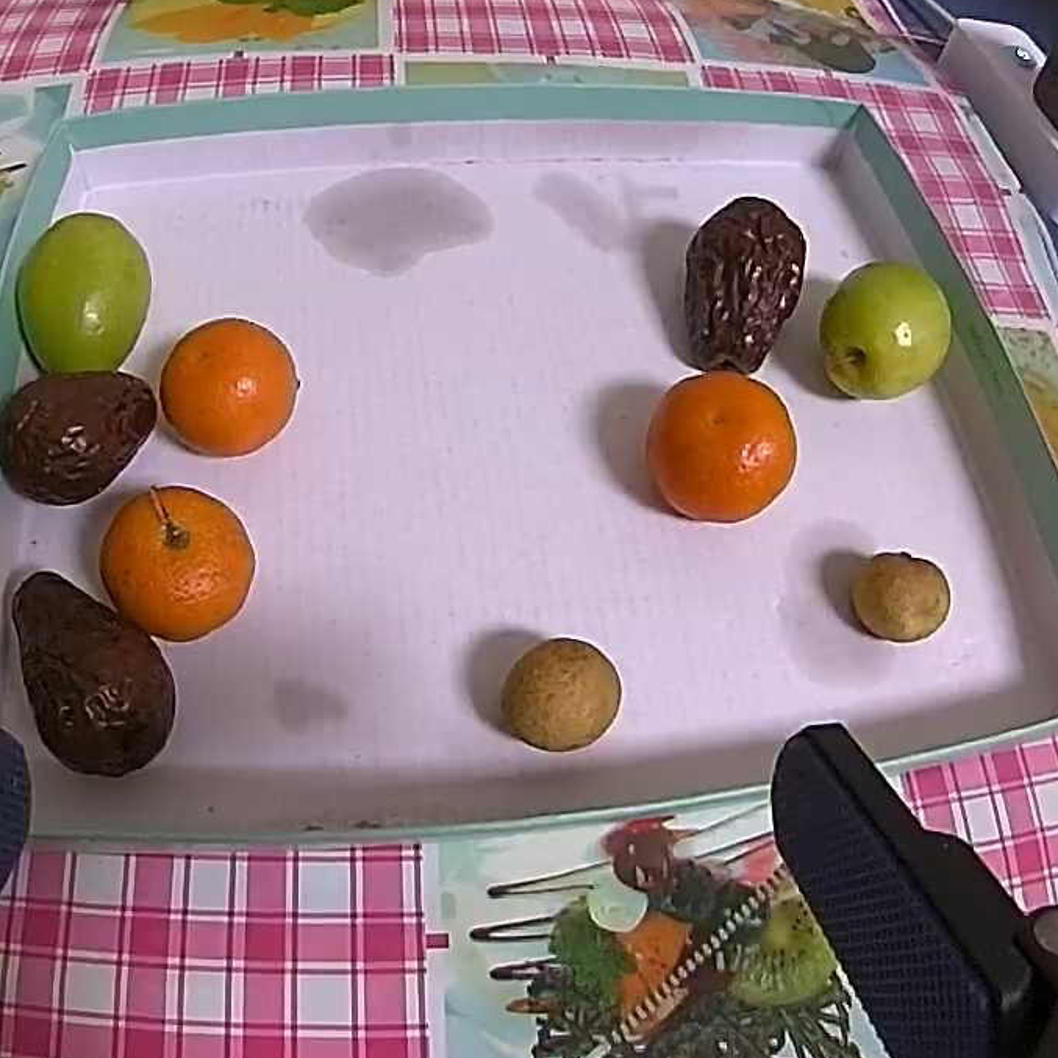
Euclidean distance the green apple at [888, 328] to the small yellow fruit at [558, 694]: 141 mm
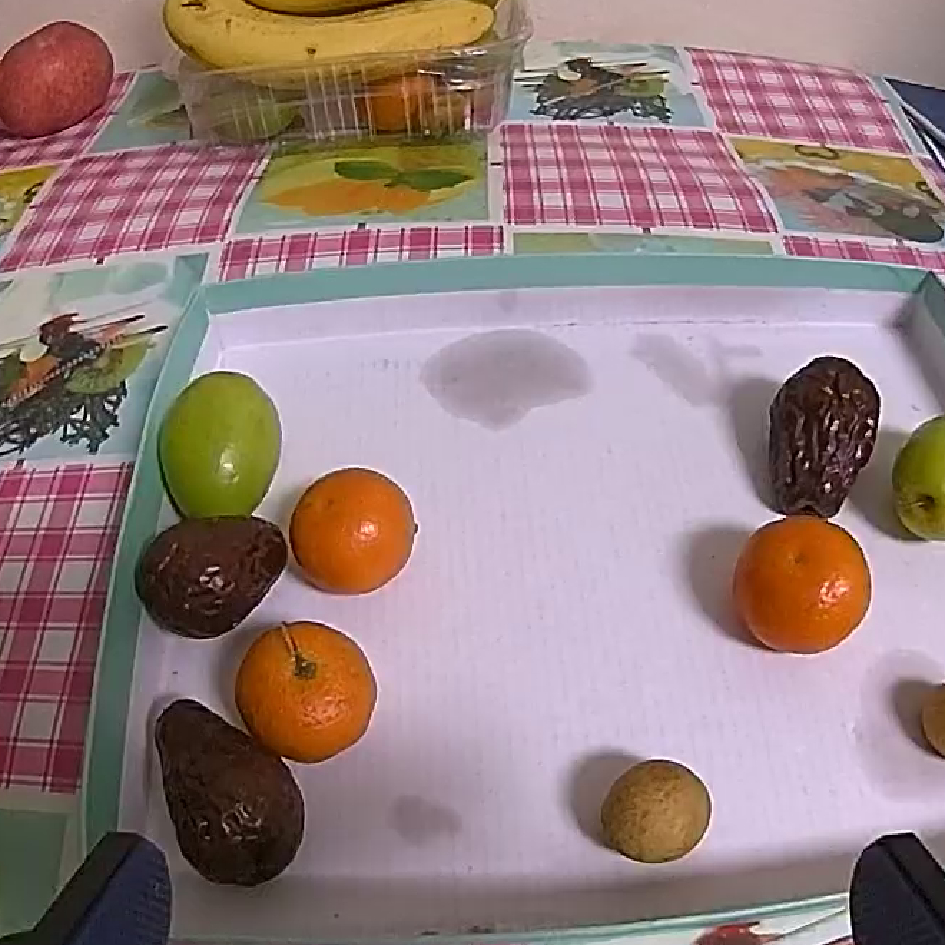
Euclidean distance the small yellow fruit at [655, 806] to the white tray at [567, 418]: 144 mm
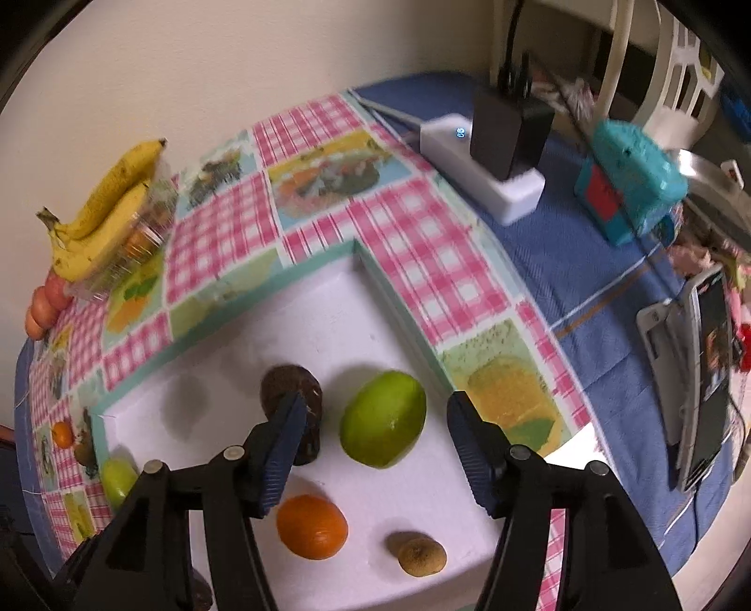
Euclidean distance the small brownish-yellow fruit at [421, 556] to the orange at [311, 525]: 59 mm
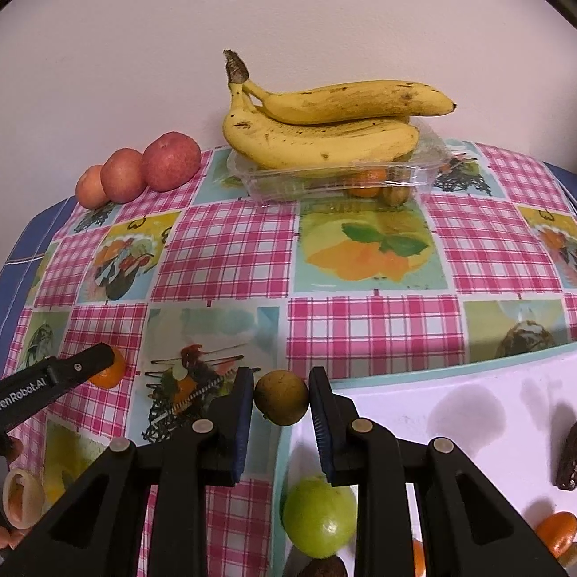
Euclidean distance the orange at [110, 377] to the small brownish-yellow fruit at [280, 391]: 142 mm
